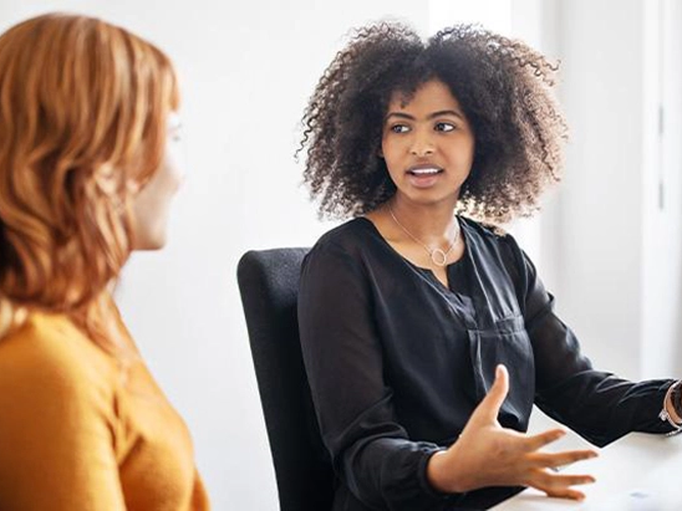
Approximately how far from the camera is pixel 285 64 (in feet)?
7.45

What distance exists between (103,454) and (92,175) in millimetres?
244

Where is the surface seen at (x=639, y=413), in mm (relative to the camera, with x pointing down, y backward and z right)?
(239, -1685, 451)

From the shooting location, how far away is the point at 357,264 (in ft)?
5.47

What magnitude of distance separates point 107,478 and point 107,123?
309 millimetres

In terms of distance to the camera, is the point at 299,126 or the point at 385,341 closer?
the point at 385,341

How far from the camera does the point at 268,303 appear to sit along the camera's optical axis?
1.61m

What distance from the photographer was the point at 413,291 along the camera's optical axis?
170 cm

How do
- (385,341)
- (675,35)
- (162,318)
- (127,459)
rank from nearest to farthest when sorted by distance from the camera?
(127,459) < (385,341) < (162,318) < (675,35)

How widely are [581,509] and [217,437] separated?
1.11 m

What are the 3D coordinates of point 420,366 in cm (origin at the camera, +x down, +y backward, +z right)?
(16, -166, 12)

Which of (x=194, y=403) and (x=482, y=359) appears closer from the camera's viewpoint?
(x=482, y=359)

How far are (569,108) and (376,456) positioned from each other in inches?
85.8

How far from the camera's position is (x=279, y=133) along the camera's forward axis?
2.26 meters

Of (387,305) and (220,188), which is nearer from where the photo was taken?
(387,305)

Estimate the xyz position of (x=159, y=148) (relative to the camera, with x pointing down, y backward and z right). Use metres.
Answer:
(-0.10, -1.06, -0.17)

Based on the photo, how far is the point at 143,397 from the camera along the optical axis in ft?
3.46

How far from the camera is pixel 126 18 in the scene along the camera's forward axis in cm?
186

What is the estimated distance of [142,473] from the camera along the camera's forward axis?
3.33ft

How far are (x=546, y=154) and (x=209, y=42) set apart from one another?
2.13 feet

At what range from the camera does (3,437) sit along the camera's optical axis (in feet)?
2.96

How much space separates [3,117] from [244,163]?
120cm

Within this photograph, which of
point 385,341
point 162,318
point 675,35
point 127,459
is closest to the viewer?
point 127,459
